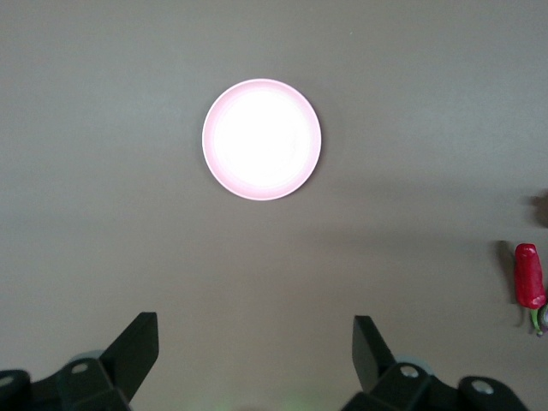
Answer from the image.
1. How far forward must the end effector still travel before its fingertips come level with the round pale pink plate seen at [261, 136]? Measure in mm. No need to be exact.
The round pale pink plate seen at [261, 136] is 421 millimetres ahead.
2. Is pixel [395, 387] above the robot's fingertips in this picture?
No.
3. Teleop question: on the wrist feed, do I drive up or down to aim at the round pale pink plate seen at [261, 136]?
Direction: up.
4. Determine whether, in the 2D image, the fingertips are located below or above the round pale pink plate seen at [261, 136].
In the 2D image, the fingertips are below the round pale pink plate seen at [261, 136].
